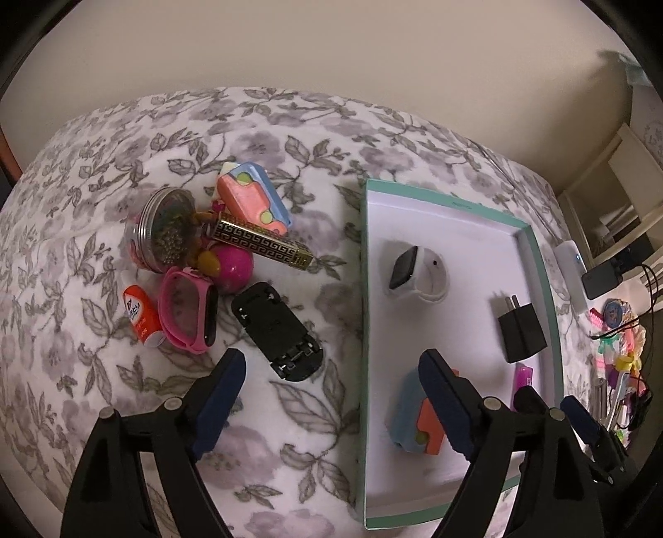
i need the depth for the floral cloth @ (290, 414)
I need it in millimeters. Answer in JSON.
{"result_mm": 169}

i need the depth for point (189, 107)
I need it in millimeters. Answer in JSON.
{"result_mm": 295}

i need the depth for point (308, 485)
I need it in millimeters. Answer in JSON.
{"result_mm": 148}

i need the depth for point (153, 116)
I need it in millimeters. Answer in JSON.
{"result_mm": 284}

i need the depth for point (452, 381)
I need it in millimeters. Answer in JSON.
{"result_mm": 86}

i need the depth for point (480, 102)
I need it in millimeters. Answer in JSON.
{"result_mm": 304}

